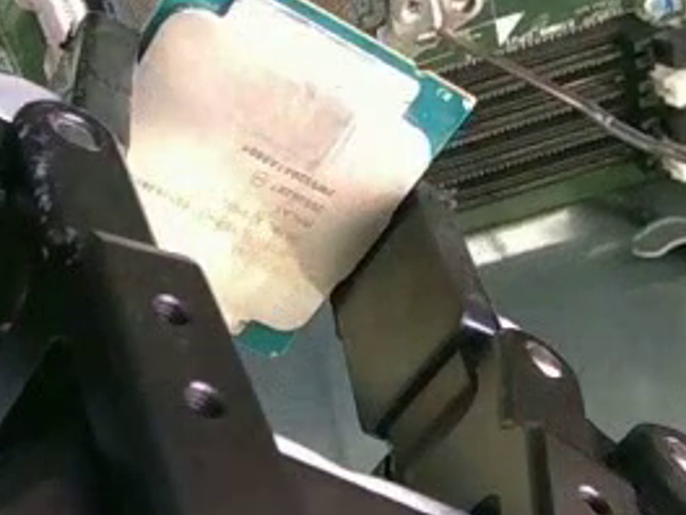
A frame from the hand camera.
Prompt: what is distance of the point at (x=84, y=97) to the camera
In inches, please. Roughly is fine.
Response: Roughly 5in from the viewpoint.

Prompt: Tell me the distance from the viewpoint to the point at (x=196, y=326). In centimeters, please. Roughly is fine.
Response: It's about 9cm away.

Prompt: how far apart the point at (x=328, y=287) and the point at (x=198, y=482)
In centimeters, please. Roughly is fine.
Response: That's roughly 8cm.

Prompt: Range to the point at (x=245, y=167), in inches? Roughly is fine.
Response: Approximately 6in.

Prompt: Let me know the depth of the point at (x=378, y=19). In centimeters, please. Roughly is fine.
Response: Around 23cm.

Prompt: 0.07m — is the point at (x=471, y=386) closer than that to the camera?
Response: Nope

